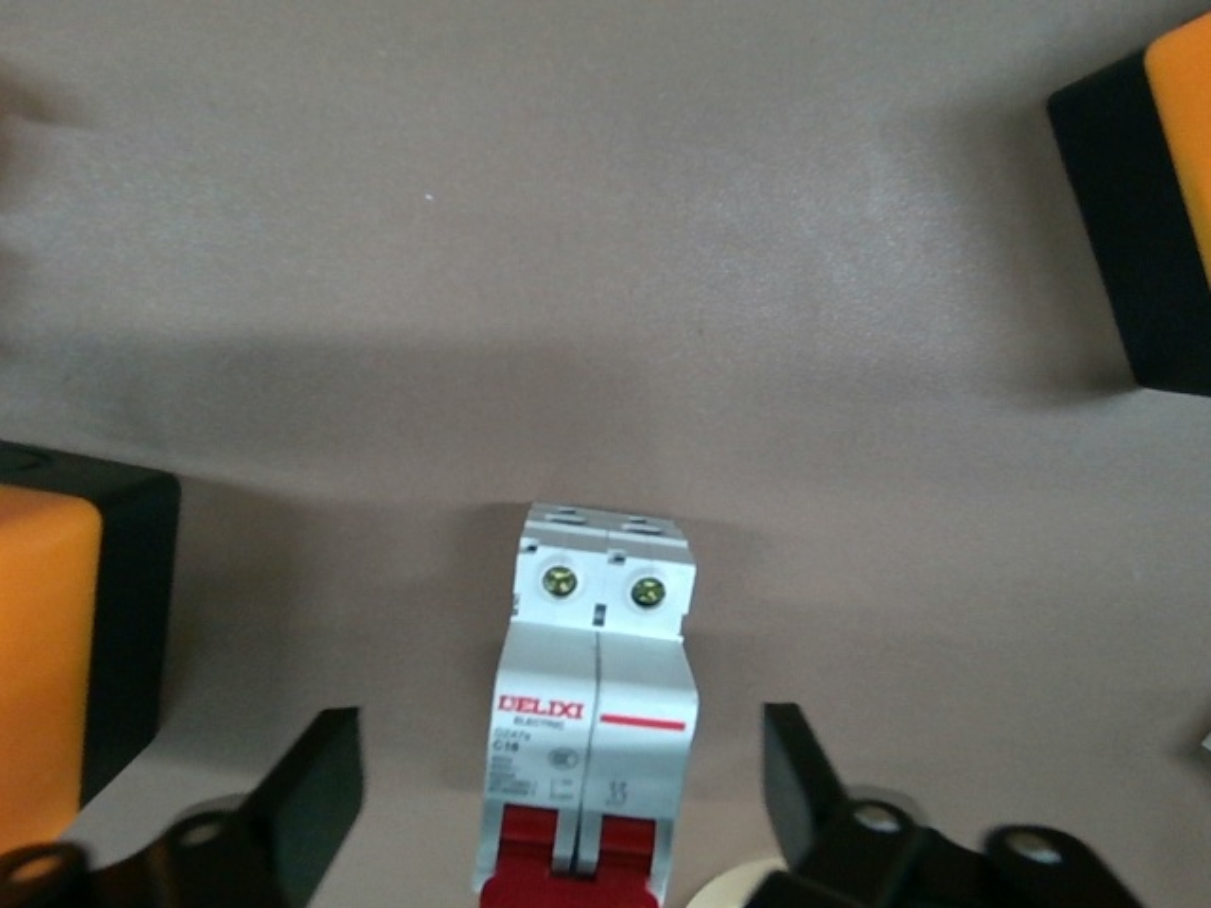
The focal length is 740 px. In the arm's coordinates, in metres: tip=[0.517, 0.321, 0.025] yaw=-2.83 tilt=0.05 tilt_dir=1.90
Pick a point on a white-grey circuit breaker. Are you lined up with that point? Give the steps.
White-grey circuit breaker: pixel (596, 683)
Spot straight below the gripper: (561, 723)
Offset right in the picture: about 0.009 m
Offset up in the picture: about 0.025 m
Picture right, in the arm's axes = (cos(yaw), sin(yaw)) = (cos(-2.83), sin(-2.83)) = (-0.952, -0.307)
Picture up, in the arm's axes = (-sin(yaw), cos(yaw)) = (0.307, -0.952)
Move = offset right * picture right + offset up * picture up = 0.009 * (-0.952, -0.307) + 0.025 * (0.307, -0.952) = (-0.001, -0.027) m
New position = tip + move = (0.517, 0.321) + (-0.001, -0.027) = (0.516, 0.294) m
Distance to move = sqrt((-0.001)^2 + (-0.027)^2) = 0.027 m
Lined up (within 0.02 m)? 0.027 >= 0.02, so no
